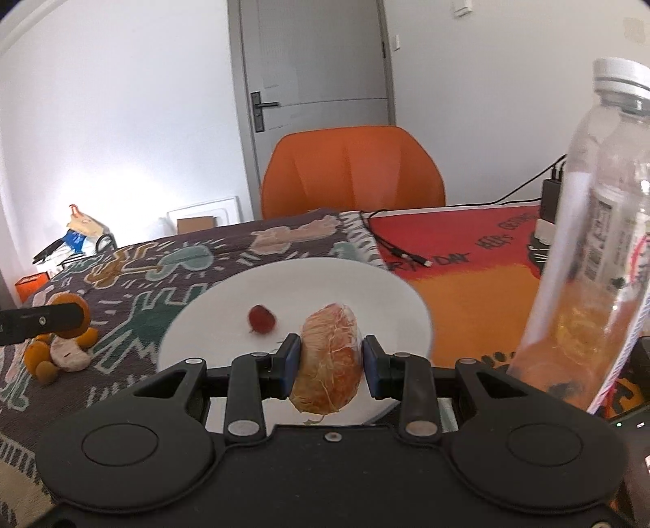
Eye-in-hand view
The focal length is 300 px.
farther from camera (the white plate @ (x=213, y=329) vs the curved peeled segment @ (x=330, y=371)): The white plate
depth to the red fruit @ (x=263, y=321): 10.0 in
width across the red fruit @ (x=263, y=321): 1.0 in
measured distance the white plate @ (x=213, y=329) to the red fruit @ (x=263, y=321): 1.8 in
